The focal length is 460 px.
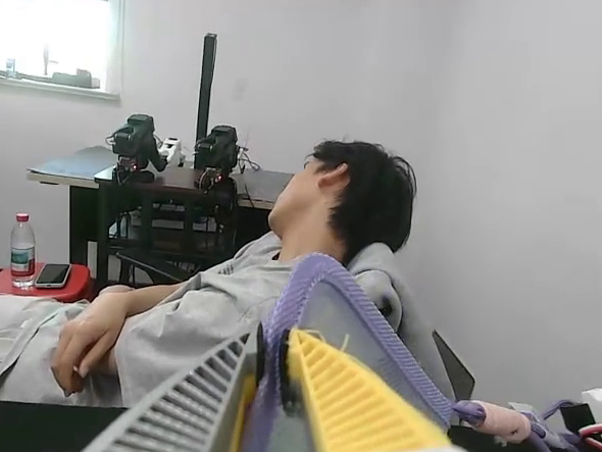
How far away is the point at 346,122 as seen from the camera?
237.8cm

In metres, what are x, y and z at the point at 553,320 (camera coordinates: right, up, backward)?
(0.565, -0.212, -1.058)

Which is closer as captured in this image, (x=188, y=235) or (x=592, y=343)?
(x=592, y=343)

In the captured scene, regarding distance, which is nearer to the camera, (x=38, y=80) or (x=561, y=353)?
(x=561, y=353)

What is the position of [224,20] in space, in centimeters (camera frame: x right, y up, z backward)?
(-36.6, 98.7, -221.2)

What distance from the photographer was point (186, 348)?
1.985 ft

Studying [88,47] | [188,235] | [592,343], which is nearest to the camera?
[592,343]

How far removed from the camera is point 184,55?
2246 millimetres

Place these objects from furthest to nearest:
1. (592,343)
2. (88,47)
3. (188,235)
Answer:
(88,47) → (188,235) → (592,343)

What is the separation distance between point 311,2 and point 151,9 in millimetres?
765

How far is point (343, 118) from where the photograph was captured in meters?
2.37

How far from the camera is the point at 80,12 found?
218.3 cm

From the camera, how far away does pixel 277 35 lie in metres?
2.24

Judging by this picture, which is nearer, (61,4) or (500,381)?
(500,381)

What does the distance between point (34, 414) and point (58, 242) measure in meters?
2.16

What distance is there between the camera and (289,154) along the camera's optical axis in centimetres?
240.2

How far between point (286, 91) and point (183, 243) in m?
1.06

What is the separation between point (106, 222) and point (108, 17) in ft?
3.99

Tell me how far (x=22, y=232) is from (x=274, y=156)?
3.915 feet

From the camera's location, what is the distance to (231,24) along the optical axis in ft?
7.28

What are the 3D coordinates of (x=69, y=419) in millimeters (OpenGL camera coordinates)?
(-252, -211, -509)

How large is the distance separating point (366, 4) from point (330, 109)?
1.706ft

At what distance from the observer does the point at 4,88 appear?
7.318 ft
